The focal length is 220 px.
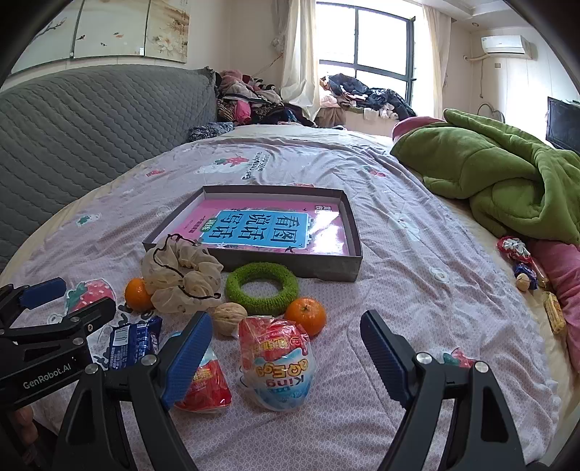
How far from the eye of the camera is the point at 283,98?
1982 mm

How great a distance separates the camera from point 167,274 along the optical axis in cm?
20.2

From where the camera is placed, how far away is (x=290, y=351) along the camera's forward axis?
0.140 metres

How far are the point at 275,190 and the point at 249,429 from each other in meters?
0.409

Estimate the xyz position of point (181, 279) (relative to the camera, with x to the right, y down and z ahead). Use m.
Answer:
(-0.108, 0.026, 0.208)

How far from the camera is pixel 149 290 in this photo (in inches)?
8.04

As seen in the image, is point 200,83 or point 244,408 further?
point 200,83

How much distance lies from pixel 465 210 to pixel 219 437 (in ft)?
2.389

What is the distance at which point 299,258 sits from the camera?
255mm

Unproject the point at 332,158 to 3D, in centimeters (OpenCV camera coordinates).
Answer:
(15.3, -32.4, 69.6)

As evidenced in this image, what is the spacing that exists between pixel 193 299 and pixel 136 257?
18.8 cm

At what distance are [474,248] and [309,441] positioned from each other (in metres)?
0.425

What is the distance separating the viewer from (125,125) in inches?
26.76

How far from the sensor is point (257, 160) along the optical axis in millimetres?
667

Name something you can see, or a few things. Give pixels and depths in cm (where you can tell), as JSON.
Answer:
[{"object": "green blanket", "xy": [489, 178]}, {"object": "walnut", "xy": [228, 318], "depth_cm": 18.7}, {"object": "pink book", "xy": [276, 228], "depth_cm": 35.6}, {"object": "green fuzzy ring", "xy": [263, 288]}, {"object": "egg-shaped candy pack", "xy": [277, 366], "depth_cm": 13.3}, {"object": "cream scrunchie", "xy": [181, 275], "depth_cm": 20.8}]

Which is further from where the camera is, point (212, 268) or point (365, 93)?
point (365, 93)

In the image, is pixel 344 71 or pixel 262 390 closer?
pixel 262 390

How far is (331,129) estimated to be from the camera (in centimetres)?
144.4
